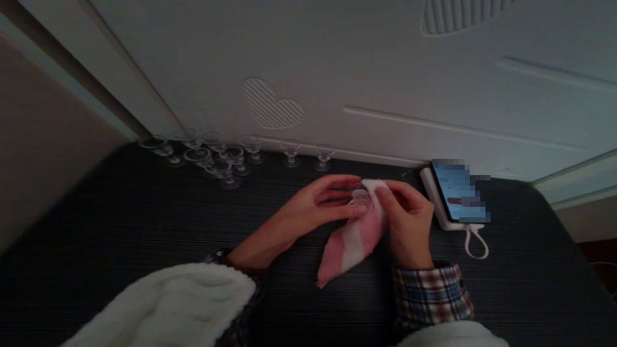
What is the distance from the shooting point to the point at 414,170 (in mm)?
378

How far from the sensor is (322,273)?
0.780 ft

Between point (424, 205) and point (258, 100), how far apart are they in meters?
0.27

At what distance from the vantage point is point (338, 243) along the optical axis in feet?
0.85

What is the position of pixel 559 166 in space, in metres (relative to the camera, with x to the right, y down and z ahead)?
(0.467, -0.018, 0.304)

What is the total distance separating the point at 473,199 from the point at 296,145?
0.31 meters

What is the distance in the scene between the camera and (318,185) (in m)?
0.24

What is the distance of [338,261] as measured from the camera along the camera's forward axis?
0.798 ft

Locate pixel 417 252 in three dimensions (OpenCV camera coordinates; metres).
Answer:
(0.120, 0.116, 0.204)

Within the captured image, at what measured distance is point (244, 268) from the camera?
0.642ft

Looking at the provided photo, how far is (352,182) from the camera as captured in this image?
0.26 metres

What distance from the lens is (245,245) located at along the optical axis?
202 mm

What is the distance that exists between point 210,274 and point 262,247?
44 mm

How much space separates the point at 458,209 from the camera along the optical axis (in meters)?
0.28

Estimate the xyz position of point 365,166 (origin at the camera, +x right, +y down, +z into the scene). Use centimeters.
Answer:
(11.5, -1.9, 39.8)
